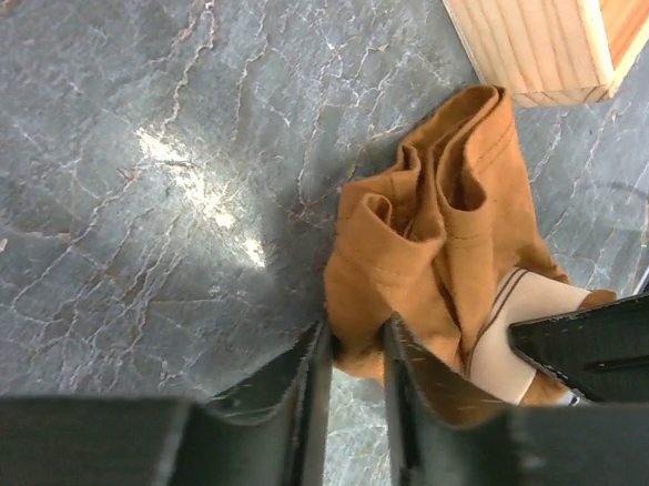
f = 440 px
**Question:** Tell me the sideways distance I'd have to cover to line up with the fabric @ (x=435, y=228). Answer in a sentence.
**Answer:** I'd say 2.6 centimeters to the right.

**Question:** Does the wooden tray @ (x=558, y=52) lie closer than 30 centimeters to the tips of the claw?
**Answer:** yes

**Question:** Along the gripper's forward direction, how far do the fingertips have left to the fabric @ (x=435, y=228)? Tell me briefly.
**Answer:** Something like 2.2 centimeters.

